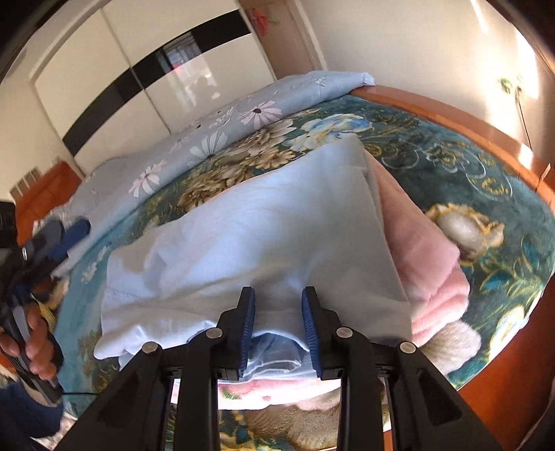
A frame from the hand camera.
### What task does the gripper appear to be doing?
It seems to be handling or folding cloth on a bed.

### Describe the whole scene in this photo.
A bedroom is seen from a tilted camera, with black gripper fingers reaching over a bed with a wooden frame. Light blue and pink cloths lie in a pile on a dark teal floral cover, with a pale blue daisy-patterned cloth behind them. A white cabinet with a dark band stands in the background, and a hand holding a black device is at the left edge.

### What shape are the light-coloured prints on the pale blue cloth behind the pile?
Daisy-like flowers

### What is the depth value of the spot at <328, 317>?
Around 3.4 inches

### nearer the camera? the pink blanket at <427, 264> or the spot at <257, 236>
The pink blanket

